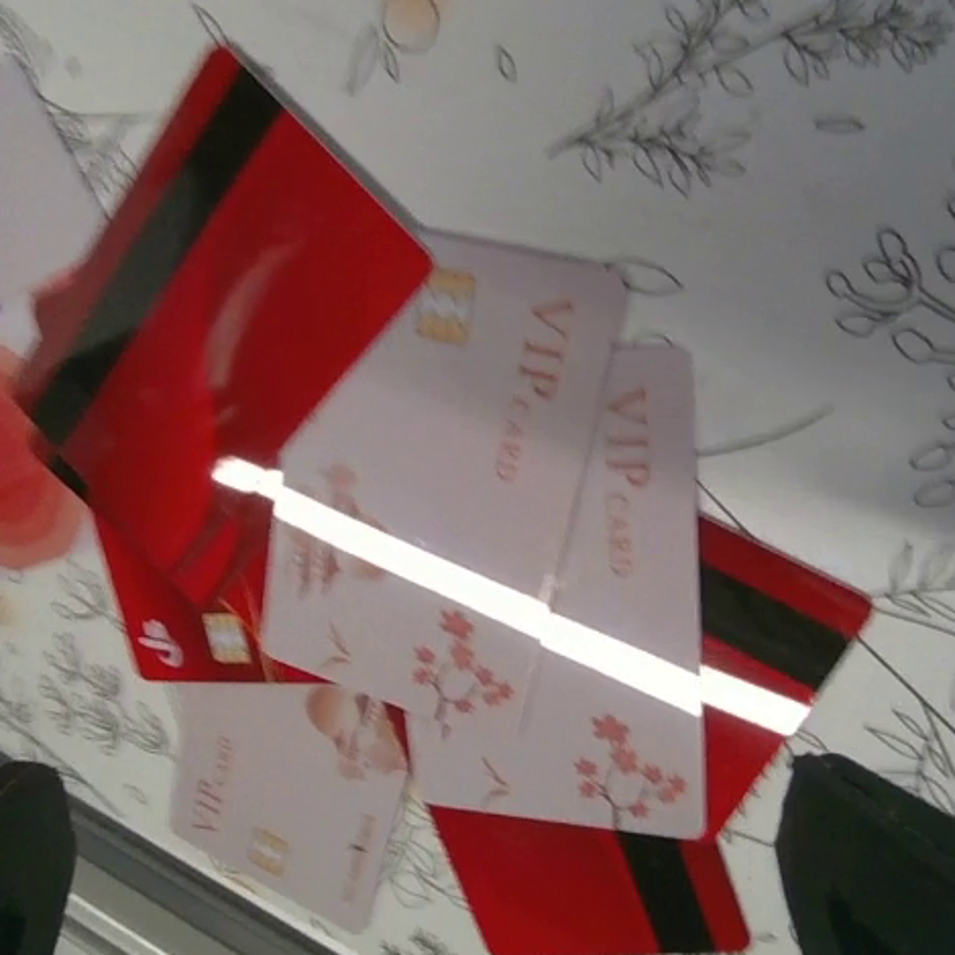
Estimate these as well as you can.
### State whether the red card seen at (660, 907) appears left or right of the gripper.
right

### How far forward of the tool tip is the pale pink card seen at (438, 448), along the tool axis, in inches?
2.6in

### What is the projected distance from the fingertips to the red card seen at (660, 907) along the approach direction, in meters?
0.044m

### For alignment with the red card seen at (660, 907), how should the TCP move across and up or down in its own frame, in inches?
right 1.7in, down 2.7in

